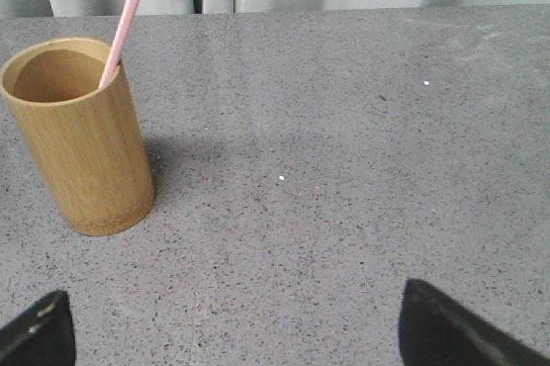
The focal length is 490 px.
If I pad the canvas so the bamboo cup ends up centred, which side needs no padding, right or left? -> right
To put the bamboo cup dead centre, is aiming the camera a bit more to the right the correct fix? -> no
